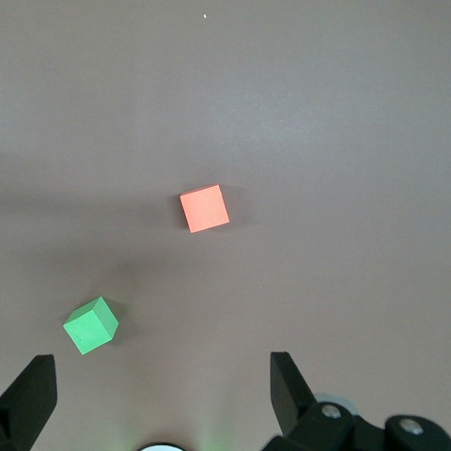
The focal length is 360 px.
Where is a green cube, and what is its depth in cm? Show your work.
Pixel: (92, 324)
Edge pixels: (72, 338), (111, 313)
Size in the image = √((111 − 72)² + (338 − 313)²) = 46 px
Real size ≈ 7.6 cm
Depth = focal length × real size / size in the image = 360 × 7.6 / 46 = 59.5 cm
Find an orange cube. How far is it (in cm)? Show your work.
Pixel: (205, 209)
Edge pixels: (199, 189), (210, 228)
Size in the image = √((210 − 199)² + (228 − 189)²) = 41 px
Real size ≈ 6.2 cm
Depth = focal length × real size / size in the image = 360 × 6.2 / 41 = 54.4 cm
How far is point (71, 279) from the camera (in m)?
0.647
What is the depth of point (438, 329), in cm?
64.7
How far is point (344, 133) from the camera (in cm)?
58.7
